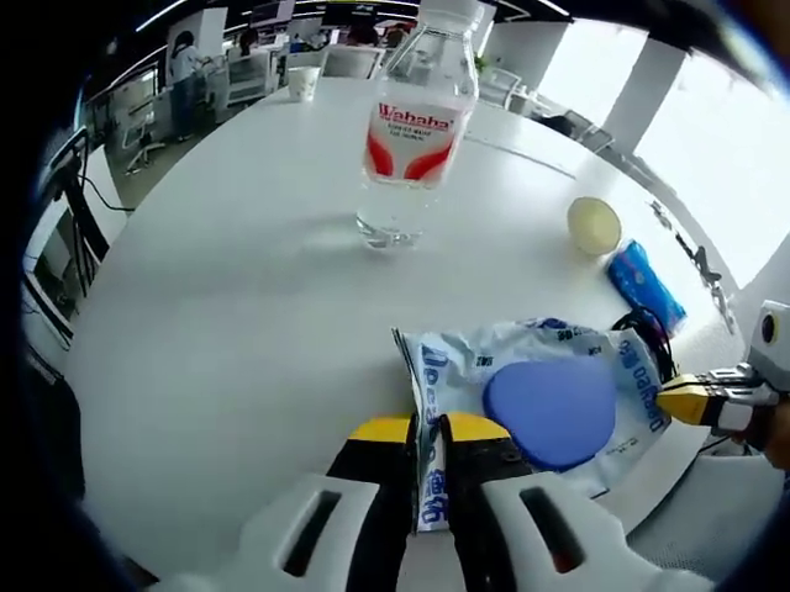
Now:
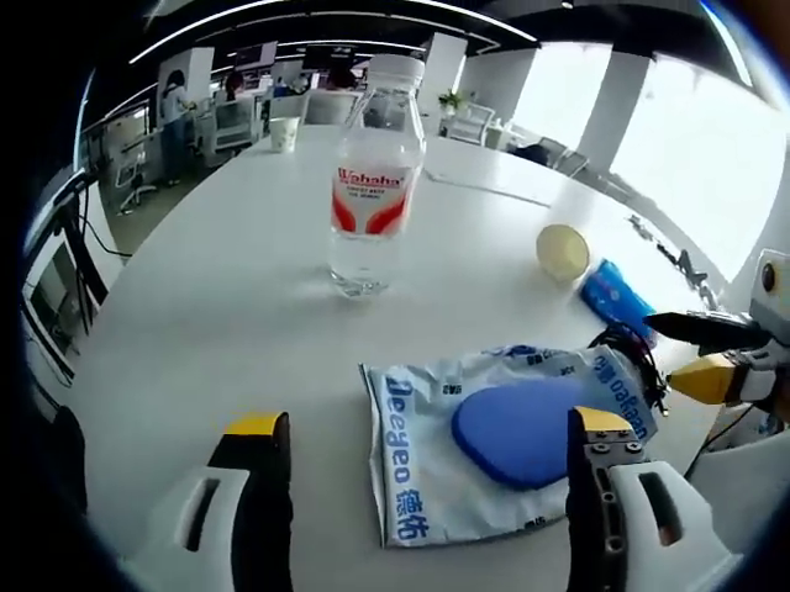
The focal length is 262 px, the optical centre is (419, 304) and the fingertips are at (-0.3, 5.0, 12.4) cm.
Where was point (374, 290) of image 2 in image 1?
[401, 243]
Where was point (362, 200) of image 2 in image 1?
[404, 141]
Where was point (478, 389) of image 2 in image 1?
[509, 362]
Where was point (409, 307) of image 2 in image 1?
[436, 265]
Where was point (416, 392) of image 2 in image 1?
[451, 364]
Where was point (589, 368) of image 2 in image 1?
[615, 351]
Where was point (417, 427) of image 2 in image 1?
[449, 401]
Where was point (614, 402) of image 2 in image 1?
[635, 389]
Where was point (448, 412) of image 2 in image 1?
[479, 386]
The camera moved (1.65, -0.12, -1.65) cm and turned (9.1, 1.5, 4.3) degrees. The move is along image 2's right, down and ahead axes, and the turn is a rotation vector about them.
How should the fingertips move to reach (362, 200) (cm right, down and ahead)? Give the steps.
Match in image 1: (404, 141)
Lens distortion: large, but it has little effect on this depth
Corrected for the turn = (404, 141) rotated by (-9.1, -1.5, -4.3) degrees = (389, 195)
Disparity in x = 389 − 362 = 27 px
Pixels from centre = 389 − 419 = -30 px
Depth = (focal length × move right − pixels from centre × move ahead) ÷ disparity = (262 × 1.65 − (-30) × (-1.65)) ÷ 27 = (432.3 − 49.5) ÷ 27 = 382.8 ÷ 27 = 14.2 cm
Right of the camera ≈ -3.3 cm
Down from the camera ≈ -6.0 cm
From the fingertips = (right, down, depth) − fingertips = (-3.3, -6.0, 14.2) − (-0.3, 5.0, 12.4) = (-3.0, -11.0, 1.8) cm
Between the fingers? no
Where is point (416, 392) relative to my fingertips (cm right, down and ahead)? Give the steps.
Match in image 1: (451, 364)
Lens distortion: small
Corrected for the turn = (451, 364) rotated by (-9.1, -1.5, -4.3) degrees = (452, 407)
Disparity in x = 452 − 416 = 36 px
Pixels from centre = 452 − 419 = 33 px
Depth = (focal length × move right − pixels from centre × move ahead) ÷ disparity = (262 × 1.65 − 33 × (-1.65)) ÷ 36 = (432.3 − (-54.45)) ÷ 36 = 486.75 ÷ 36 = 13.5 cm
Right of the camera ≈ -0.2 cm
Down from the camera ≈ 4.7 cm
From the fingertips = (right, down, depth) − fingertips = (-0.2, 4.7, 13.5) − (-0.3, 5.0, 12.4) = (0.1, -0.3, 1.1) cm
Between the fingers? maybe
